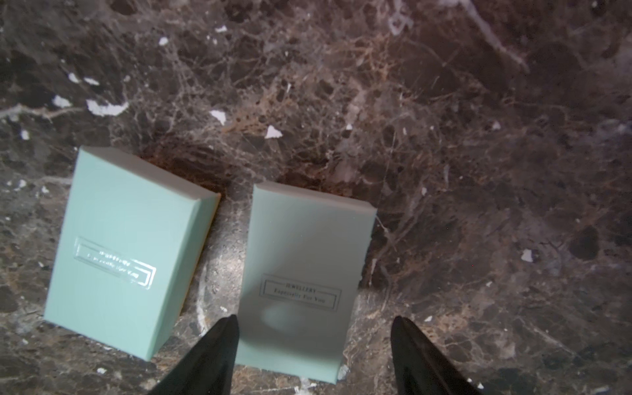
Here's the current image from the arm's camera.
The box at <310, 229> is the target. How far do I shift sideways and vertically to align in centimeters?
0.2 left; 3.7 up

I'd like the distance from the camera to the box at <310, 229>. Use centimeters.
9.2

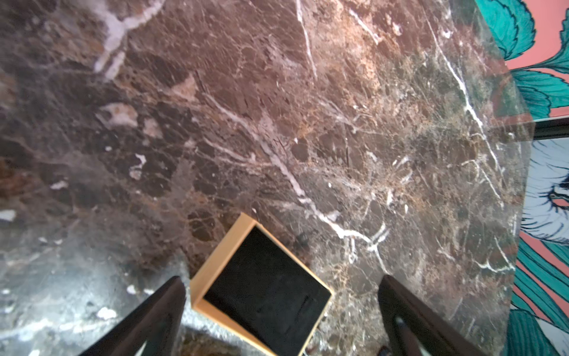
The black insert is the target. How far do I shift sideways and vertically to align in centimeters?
0.8 left; 2.1 down

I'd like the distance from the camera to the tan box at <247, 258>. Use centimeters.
11.1

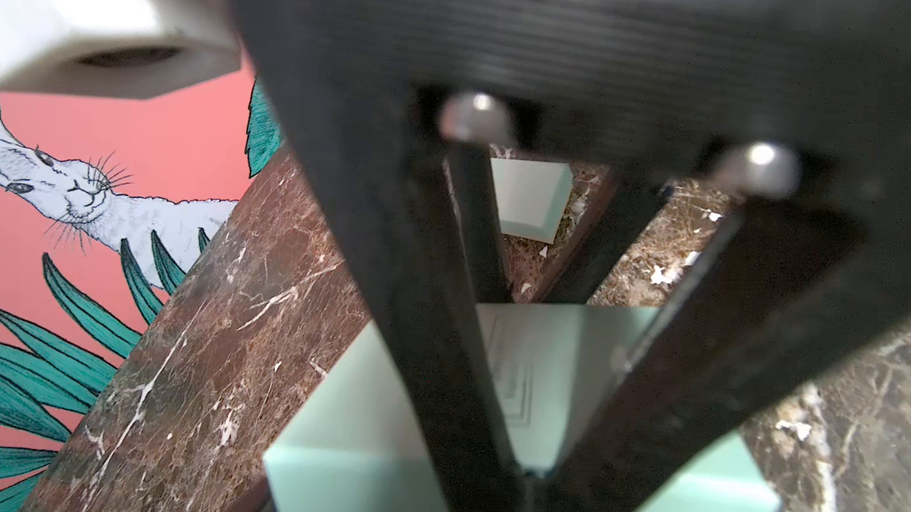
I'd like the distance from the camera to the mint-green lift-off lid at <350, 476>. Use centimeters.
6.2

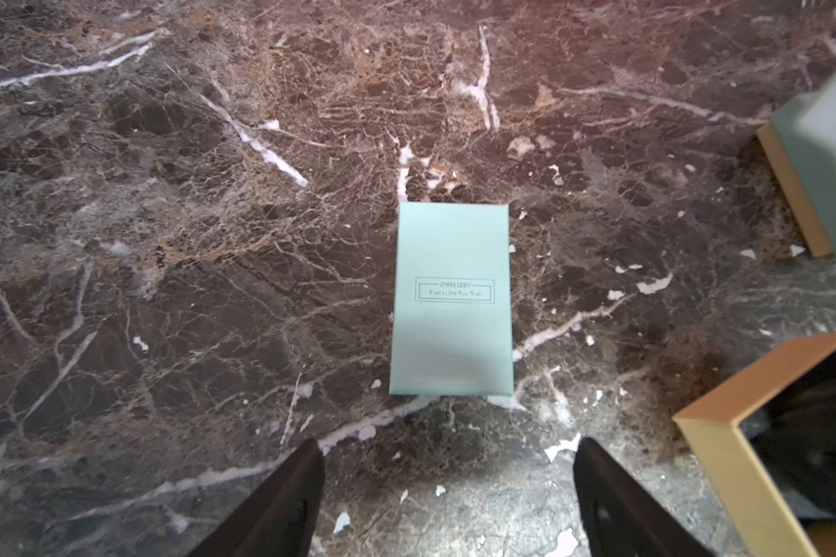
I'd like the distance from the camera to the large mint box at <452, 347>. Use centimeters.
13.4

